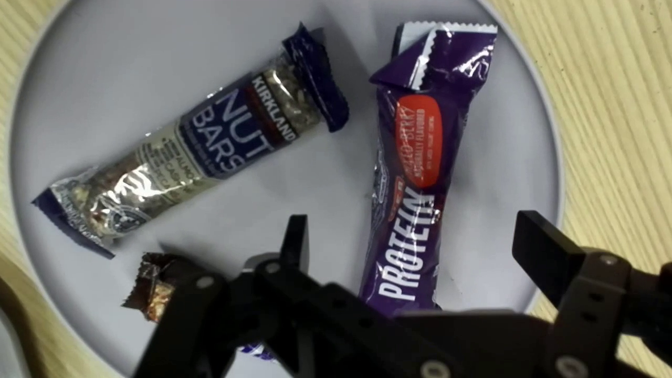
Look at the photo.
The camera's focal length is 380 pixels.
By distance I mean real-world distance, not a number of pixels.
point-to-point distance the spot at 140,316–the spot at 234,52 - 16 cm.
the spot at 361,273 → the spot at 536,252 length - 9 cm.
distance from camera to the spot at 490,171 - 19 cm.
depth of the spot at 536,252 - 14 cm.
